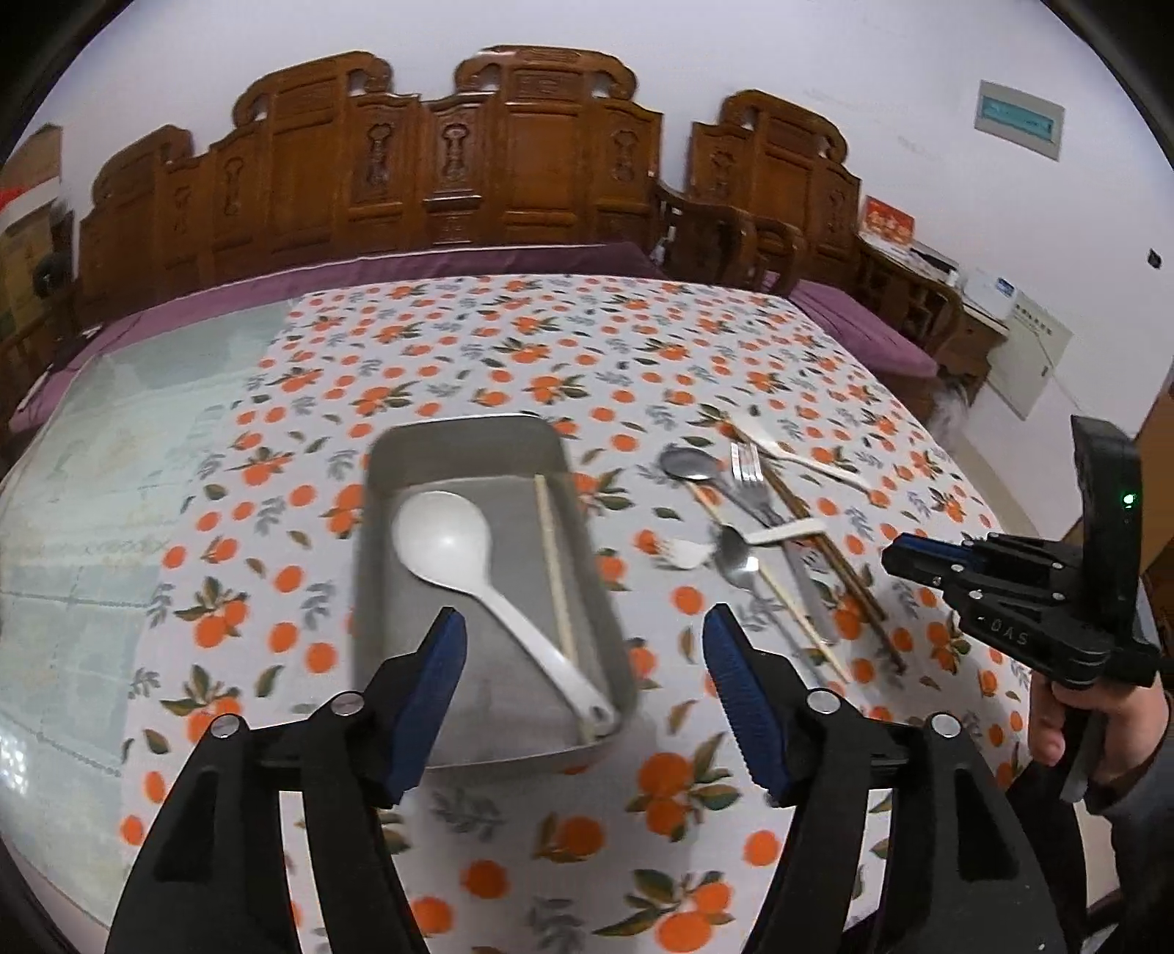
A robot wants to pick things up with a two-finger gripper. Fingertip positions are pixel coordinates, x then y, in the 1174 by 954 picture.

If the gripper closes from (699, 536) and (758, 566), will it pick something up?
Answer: No

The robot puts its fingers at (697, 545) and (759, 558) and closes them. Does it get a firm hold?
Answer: No

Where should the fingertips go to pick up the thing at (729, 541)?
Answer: [[704, 563], [751, 540]]

